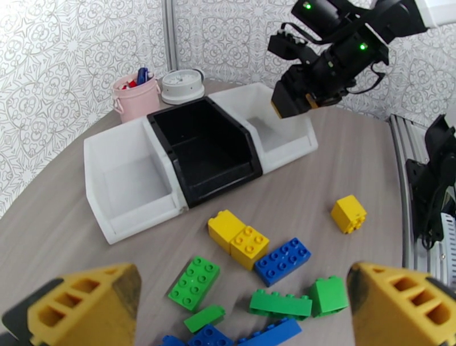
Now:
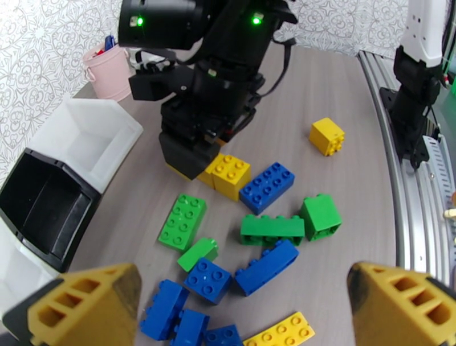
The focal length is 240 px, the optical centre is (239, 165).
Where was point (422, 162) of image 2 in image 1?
[436, 242]
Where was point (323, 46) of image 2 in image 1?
[356, 107]
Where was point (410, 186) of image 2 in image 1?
[420, 266]
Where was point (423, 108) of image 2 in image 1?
[446, 185]
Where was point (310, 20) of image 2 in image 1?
hidden
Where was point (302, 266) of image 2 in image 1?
[303, 339]
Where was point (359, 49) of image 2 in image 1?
[391, 113]
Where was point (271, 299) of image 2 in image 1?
out of view
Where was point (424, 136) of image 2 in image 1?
[442, 214]
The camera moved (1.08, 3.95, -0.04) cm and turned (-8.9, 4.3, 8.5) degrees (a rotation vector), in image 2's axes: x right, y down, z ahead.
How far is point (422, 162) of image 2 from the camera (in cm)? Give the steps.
Same point in image 1: (436, 242)
Lens distortion: too large to triangulate
Depth ≈ 30.4 cm
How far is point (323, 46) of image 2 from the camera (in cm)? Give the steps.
Same point in image 1: (356, 107)
Lens distortion: too large to triangulate
Depth ≈ 59.5 cm
